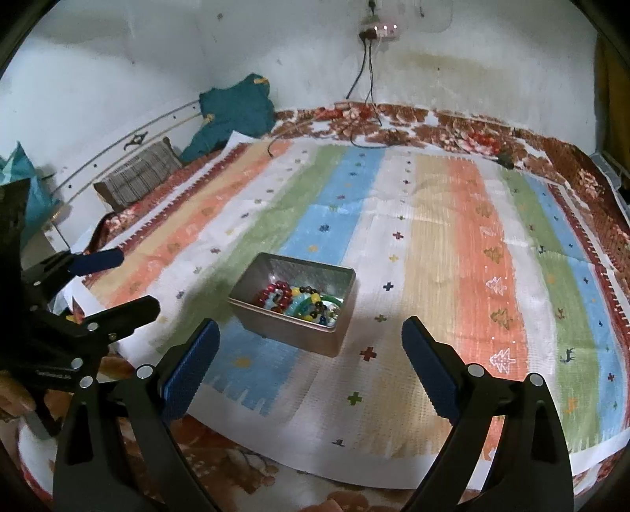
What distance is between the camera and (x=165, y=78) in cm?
81.6

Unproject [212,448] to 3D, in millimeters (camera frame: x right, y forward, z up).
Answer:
(-108, 180, -202)

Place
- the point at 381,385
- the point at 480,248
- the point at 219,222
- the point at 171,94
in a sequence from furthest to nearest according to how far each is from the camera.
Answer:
the point at 171,94, the point at 219,222, the point at 480,248, the point at 381,385

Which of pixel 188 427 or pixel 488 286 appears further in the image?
pixel 488 286

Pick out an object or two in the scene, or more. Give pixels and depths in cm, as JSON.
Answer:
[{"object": "tin", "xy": [299, 331], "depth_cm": 26.4}, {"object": "striped mat", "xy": [453, 244], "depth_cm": 38.7}, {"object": "jewelry", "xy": [311, 303], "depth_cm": 33.0}]

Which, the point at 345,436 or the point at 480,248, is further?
the point at 480,248

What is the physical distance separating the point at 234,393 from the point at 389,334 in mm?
202

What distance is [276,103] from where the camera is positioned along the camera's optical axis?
3.628ft

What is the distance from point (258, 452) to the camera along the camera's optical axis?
0.18m

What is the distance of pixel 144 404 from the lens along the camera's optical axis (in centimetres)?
5.0

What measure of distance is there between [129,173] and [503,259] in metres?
1.18

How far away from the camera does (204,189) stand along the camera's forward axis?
689 millimetres

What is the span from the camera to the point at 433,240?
0.40m

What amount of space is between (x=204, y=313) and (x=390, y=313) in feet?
0.90

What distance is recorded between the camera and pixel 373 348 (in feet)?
0.90

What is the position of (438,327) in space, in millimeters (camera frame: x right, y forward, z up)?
(166, 284, -93)

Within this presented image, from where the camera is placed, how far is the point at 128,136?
0.75 meters

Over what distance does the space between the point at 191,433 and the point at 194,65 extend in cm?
158.6
